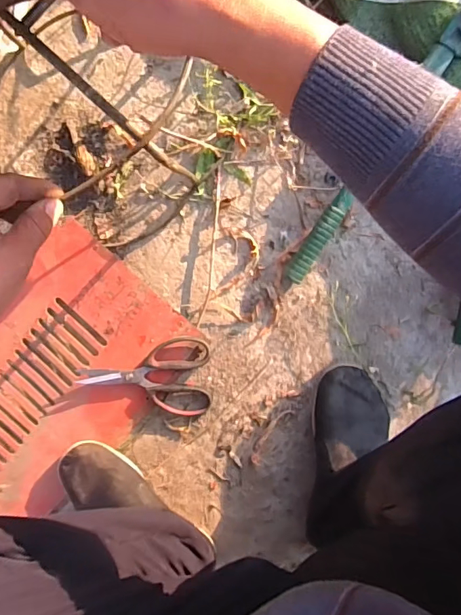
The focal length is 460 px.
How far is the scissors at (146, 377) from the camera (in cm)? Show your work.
Opposite edges: (77, 370), (196, 369)
Actual span across the view ≈ 16.9 cm
Span in pixels = √((196 - 77)² + (370 - 369)²) = 119 px
Distance from the camera = focal length · actual span / span in pixels = 460 · 16.9 / 119 = 65.3 cm
